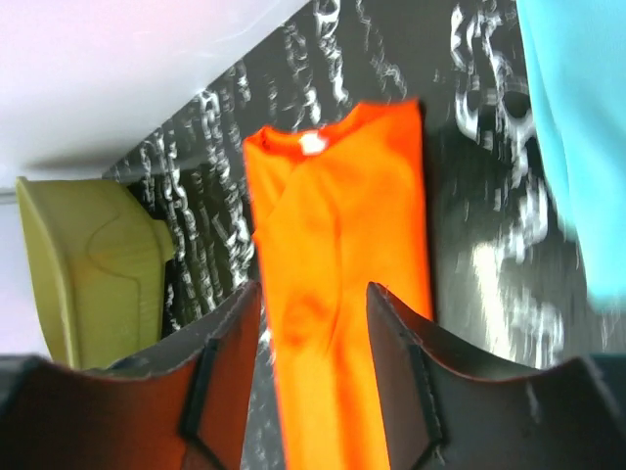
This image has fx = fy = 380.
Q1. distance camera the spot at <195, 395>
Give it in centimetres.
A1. 6.9

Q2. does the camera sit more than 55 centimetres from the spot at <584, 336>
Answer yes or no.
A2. No.

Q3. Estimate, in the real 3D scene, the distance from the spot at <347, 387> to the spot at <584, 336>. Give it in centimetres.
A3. 20.7

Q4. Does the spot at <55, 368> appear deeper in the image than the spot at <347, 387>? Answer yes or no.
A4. No.

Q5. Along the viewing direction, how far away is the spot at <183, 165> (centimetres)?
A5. 54.7

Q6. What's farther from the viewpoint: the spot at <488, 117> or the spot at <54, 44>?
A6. spot at <54, 44>

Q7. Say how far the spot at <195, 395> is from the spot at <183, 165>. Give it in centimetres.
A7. 52.5

